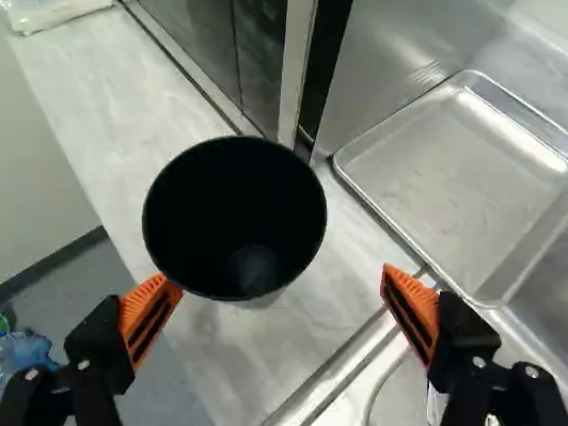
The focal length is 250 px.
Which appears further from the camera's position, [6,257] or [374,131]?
[6,257]

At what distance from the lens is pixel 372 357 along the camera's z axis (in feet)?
0.846

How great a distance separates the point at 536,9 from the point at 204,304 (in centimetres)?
60.1

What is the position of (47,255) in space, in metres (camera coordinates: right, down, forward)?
(-1.032, 0.188, 1.081)

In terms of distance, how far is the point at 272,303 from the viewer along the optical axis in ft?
0.899

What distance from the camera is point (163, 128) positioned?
0.361 metres

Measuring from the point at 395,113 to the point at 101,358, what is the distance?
1.314ft

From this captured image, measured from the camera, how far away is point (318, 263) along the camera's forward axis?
29.6 cm

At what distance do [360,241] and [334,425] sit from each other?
183 mm

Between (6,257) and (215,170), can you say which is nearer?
(215,170)

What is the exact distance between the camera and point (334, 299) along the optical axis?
281 millimetres

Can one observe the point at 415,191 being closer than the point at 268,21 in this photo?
No

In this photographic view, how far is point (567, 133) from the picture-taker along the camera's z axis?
14.73 inches

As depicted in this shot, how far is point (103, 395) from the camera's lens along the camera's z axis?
0.302 feet

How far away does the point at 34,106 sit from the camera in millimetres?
626

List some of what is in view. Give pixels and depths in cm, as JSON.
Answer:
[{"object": "black cup", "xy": [234, 219], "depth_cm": 22.1}, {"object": "metal tray", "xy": [467, 182], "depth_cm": 35.1}]

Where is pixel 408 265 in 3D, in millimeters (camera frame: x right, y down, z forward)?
(145, 62, 302)

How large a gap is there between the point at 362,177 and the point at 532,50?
0.327 metres
